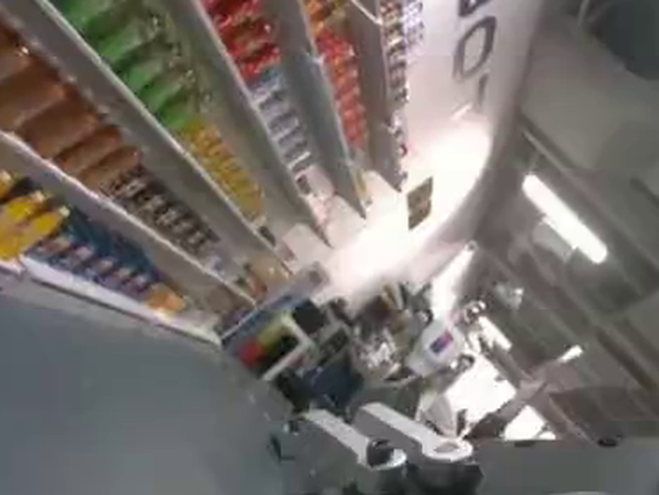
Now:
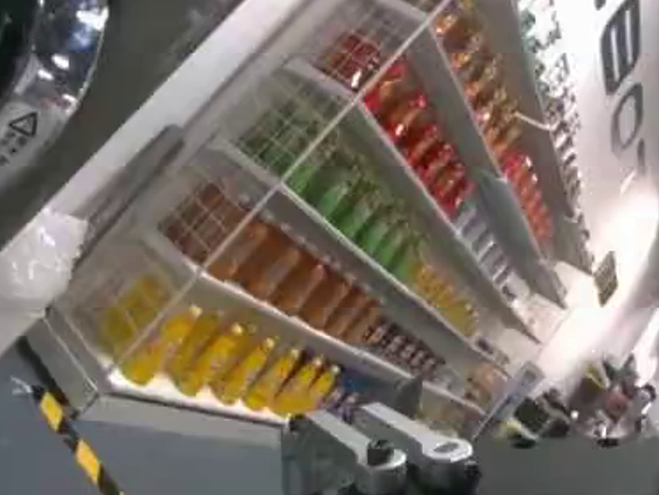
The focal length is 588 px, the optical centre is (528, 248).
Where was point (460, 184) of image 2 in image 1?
[265, 49]
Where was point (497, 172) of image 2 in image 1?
[312, 50]
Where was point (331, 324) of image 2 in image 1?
[65, 157]
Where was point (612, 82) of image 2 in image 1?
[466, 5]
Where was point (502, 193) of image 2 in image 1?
[315, 75]
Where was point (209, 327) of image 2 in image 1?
out of view
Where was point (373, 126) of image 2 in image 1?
out of view
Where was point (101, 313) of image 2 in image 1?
out of view
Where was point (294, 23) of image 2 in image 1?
out of view
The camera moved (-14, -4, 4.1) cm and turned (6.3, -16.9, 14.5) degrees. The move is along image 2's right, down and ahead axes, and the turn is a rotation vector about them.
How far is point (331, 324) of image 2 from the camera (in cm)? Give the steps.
Same point in image 1: (65, 157)
Lens distortion: too large to triangulate
Depth by eye: about 205.1 cm
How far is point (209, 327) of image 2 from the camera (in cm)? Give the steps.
Same point in image 1: out of view, so can't triangulate
Depth by eye: about 156.2 cm
